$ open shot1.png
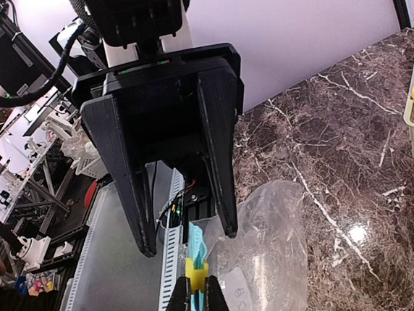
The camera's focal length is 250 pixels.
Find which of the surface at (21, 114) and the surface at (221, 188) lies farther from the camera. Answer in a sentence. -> The surface at (21, 114) is deeper.
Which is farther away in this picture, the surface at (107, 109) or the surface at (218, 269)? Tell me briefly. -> Farther: the surface at (218, 269)
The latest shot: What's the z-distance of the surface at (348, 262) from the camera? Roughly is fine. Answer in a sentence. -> It's 28 centimeters away.
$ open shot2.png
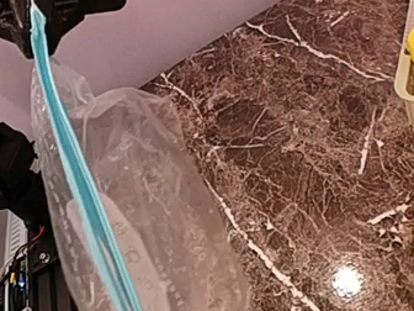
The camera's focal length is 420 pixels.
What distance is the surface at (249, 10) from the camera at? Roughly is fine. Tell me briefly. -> Depth: 69 centimeters.
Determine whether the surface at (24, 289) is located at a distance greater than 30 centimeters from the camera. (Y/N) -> Y
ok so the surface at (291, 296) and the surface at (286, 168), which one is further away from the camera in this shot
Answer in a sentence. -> The surface at (286, 168) is farther.
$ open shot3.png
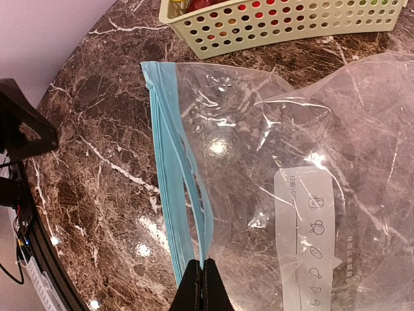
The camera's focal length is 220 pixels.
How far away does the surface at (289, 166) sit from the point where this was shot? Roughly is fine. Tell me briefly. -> Maybe 20 centimeters.
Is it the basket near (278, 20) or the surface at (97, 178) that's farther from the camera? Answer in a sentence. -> It would be the surface at (97, 178).
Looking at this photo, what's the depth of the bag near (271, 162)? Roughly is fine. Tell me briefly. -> Approximately 21 centimeters.
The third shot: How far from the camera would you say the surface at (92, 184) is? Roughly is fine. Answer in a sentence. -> The camera is 29 centimeters from the surface at (92, 184).
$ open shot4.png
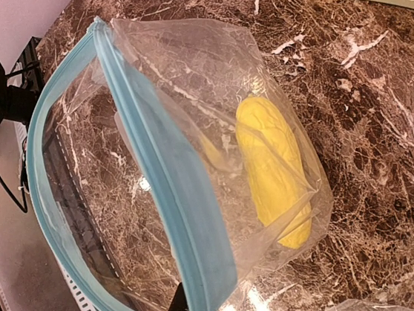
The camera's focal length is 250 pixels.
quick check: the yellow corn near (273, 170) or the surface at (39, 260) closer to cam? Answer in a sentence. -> The yellow corn near (273, 170) is closer.
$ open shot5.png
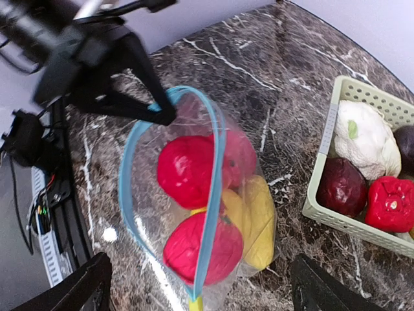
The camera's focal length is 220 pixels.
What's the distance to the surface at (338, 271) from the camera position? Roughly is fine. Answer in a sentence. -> That's 24 centimeters.
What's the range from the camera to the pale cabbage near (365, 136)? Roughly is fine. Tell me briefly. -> Close to 23 centimeters.
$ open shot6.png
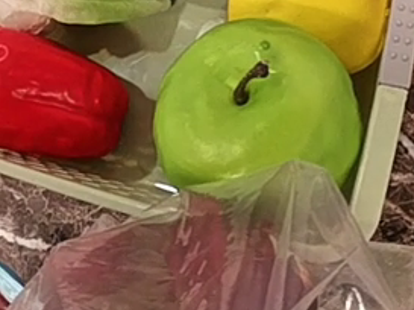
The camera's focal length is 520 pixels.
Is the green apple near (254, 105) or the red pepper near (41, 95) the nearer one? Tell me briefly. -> Should be the green apple.
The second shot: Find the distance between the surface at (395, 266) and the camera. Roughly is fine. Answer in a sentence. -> Its depth is about 32 centimeters.
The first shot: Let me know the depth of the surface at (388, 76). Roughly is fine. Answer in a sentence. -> Its depth is about 44 centimeters.
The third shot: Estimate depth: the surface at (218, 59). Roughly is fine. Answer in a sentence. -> I'd say 27 centimeters.
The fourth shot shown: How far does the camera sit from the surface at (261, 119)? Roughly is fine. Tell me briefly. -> Approximately 18 centimeters.
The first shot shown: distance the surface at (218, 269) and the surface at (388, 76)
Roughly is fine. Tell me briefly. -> Around 55 centimeters.
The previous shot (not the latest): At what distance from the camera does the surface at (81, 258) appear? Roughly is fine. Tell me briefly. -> Roughly 31 centimeters from the viewpoint.
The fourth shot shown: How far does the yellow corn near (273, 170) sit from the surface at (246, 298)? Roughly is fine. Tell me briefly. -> Around 14 centimeters, point to point.
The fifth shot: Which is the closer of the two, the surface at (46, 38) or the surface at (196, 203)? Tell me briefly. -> Should be the surface at (46, 38).
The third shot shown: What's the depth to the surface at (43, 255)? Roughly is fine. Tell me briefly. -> Depth: 31 centimeters.
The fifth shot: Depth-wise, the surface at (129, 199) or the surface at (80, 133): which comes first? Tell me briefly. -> Going with the surface at (129, 199).
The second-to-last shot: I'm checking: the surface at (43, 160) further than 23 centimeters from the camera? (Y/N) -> Y
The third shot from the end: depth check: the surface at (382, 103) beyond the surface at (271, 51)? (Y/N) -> N
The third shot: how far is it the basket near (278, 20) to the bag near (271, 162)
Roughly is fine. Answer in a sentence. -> I get 15 centimeters.
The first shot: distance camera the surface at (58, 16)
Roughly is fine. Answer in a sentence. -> It's about 53 centimeters away.
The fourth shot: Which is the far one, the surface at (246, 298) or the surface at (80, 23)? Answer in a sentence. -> The surface at (80, 23) is farther.
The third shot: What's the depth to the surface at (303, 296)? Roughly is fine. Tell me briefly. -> Maybe 16 centimeters.
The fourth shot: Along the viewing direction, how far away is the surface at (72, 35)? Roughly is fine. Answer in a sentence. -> I'd estimate 38 centimeters.
